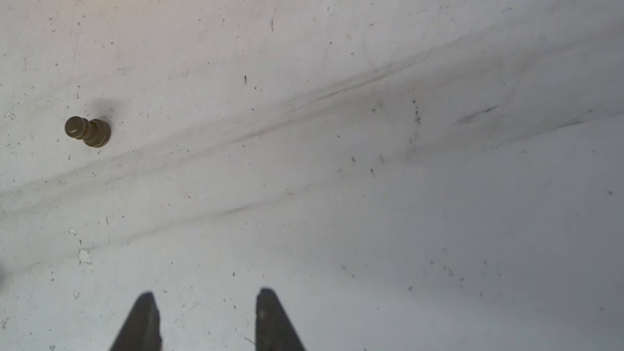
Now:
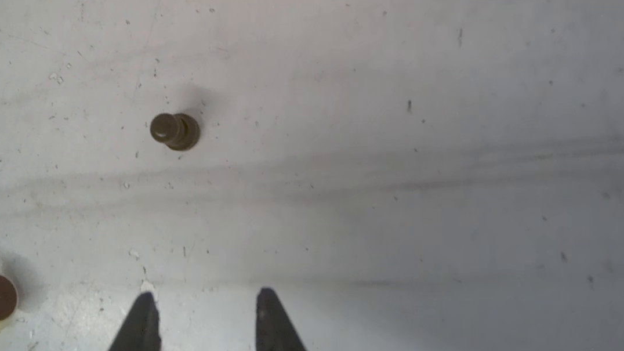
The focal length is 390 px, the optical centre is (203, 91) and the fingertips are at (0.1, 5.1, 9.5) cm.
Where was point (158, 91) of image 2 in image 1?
[80, 108]
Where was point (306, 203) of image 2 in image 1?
[186, 164]
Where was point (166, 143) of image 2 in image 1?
[83, 140]
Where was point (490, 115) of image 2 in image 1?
[296, 74]
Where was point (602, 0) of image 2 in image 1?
out of view
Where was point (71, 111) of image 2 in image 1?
[21, 137]
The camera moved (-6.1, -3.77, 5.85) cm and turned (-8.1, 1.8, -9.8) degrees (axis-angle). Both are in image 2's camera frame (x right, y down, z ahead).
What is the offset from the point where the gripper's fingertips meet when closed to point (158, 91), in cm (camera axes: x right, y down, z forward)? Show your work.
Match in image 1: (80, 108)
Lens distortion: small
Corrected for the turn = (80, 108) rotated by (8.1, -1.8, 9.8) degrees = (69, 30)
Parallax in x = 69 − 158 = -89 px
Pixels from centre = 69 − 203 = -134 px
Depth = (focal length × move right − pixels from centre × move ahead) / parallax = (390 × (-6.1) − (-134) × 5.85) / (-89) = (-2379 − (-783.9)) / (-89) = -1595.1 / (-89) = 17.9 cm
Right of the camera = (x − centre x) × depth / focal length = (158 − 203) × 17.9 / 390 = -2.1 cm
Down from the camera = (y − centre y) × depth / focal length = (91 − 91) × 17.9 / 390 = 0.0 cm
Offset = (right, down, depth) − fingertips = (-2.1, 0.0, 17.9) − (0.1, 5.1, 9.5) = (-2.2, -5.1, 8.4) cm
Is that point where the fingertips would close? no
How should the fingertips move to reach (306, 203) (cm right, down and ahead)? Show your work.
Match in image 1: (186, 164)
Lens distortion: small
Corrected for the turn = (186, 164) rotated by (8.1, -1.8, 9.8) degrees = (167, 103)
Parallax in x = 167 − 306 = -139 px
Pixels from centre = 167 − 203 = -36 px
Depth = (focal length × move right − pixels from centre × move ahead) / parallax = (390 × (-6.1) − (-36) × 5.85) / (-139) = (-2379 − (-210.6)) / (-139) = -2168.4 / (-139) = 15.6 cm
Right of the camera ≈ 4.1 cm
Down from the camera ≈ 4.2 cm
Offset = (right, down, depth) − fingertips = (4.1, 4.2, 15.6) − (0.1, 5.1, 9.5) = (4.0, -0.9, 6.1) cm
Is that point where the fingertips would close? no
